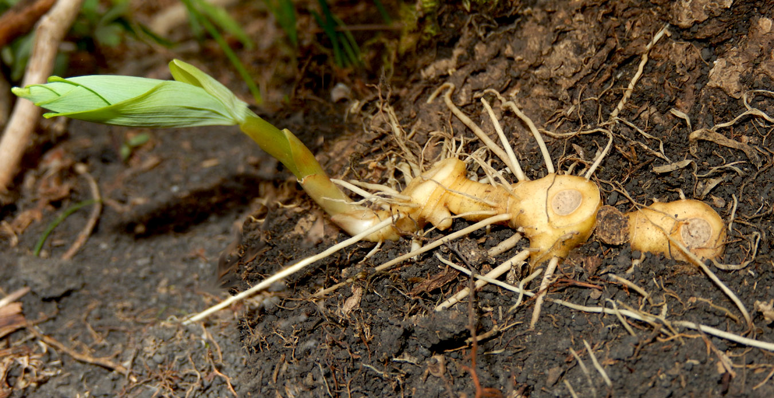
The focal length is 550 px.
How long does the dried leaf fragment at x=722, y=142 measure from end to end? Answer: It measures roughly 1.9cm.
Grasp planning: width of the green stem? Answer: Just about 0.7cm.
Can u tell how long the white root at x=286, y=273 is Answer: Best guess, 6.2cm.
